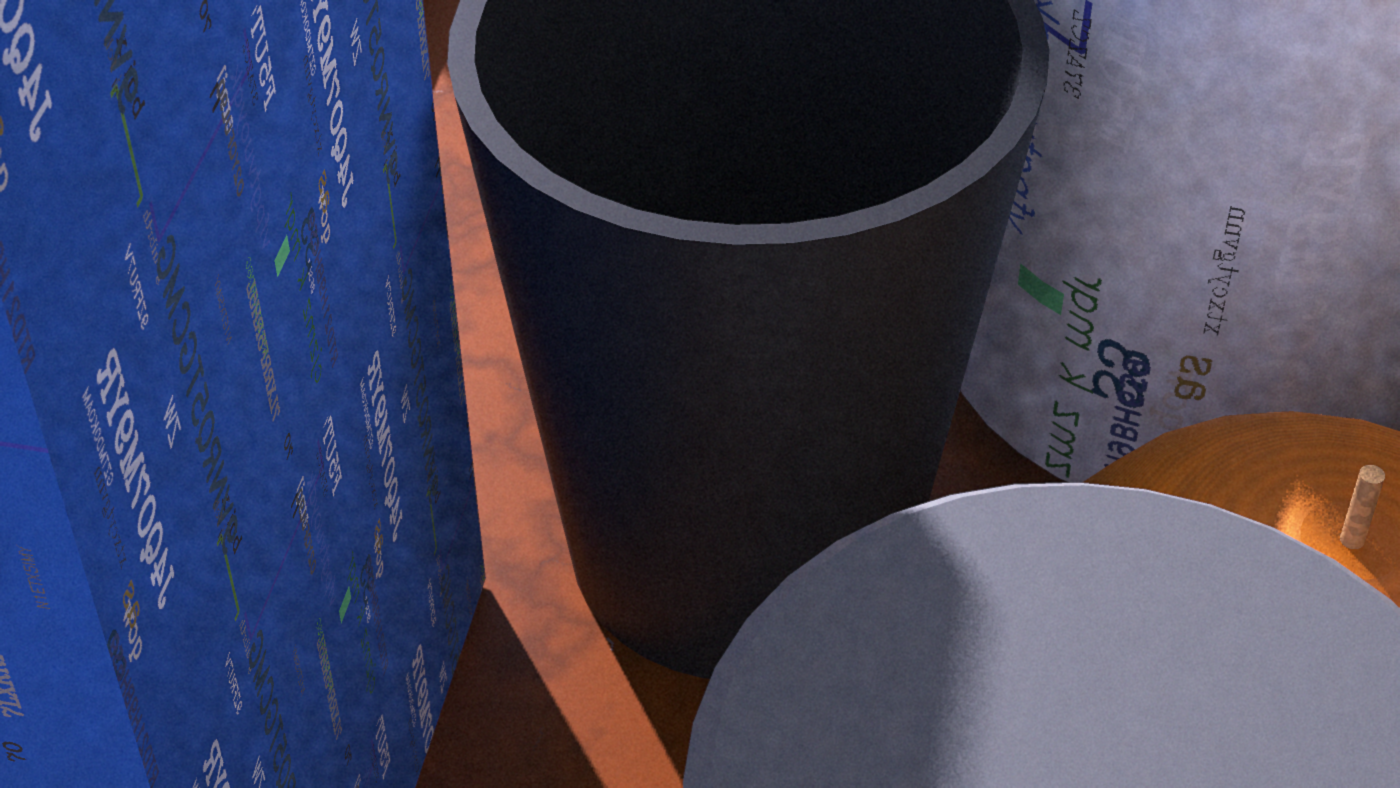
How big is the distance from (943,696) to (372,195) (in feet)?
0.34

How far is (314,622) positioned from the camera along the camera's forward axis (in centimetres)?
24.7

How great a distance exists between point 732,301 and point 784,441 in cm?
2.6

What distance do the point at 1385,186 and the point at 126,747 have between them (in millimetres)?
163

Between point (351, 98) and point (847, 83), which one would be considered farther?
point (847, 83)

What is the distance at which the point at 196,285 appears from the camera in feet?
0.65

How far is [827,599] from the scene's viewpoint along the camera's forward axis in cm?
17.1

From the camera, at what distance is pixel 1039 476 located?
339 millimetres

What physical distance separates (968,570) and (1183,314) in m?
0.14

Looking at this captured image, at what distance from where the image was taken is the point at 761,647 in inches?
6.62

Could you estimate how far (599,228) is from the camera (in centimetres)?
24.7

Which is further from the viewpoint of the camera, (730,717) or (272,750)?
(272,750)

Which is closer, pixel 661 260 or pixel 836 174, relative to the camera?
pixel 661 260

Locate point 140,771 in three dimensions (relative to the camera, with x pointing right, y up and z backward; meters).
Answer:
(-0.048, -0.033, -0.204)

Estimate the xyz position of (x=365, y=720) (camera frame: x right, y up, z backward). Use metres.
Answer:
(-0.039, -0.038, -0.273)

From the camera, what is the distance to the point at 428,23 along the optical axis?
1.353ft

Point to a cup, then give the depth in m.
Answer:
[730, 335], 0.255 m

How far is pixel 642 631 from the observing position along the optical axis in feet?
1.02
